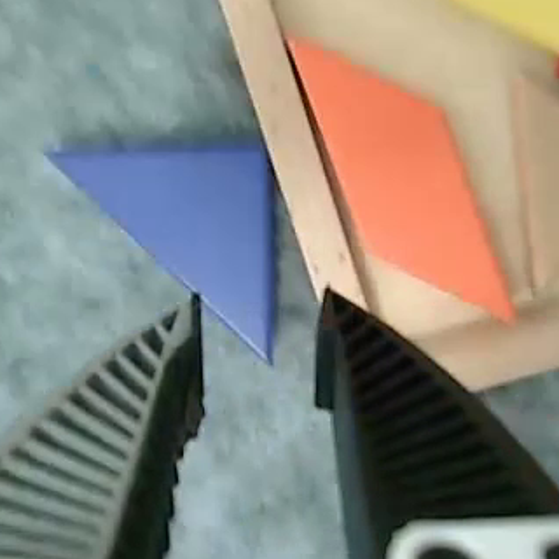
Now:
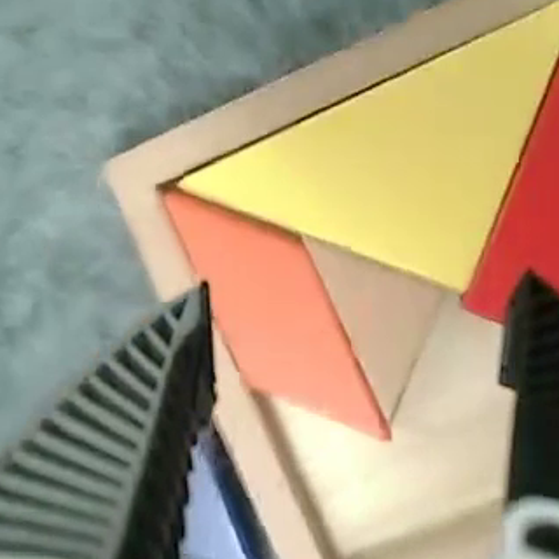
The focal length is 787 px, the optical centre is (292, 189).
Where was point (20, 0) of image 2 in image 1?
out of view
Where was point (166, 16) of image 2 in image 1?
out of view
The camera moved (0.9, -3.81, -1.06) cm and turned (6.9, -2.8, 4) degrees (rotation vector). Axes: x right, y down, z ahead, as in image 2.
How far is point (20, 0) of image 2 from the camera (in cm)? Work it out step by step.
Match in image 1: out of view, so can't triangulate
Estimated depth ≈ 18.4 cm
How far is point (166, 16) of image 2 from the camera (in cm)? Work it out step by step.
Match in image 1: out of view, so can't triangulate
Estimated depth ≈ 18.0 cm
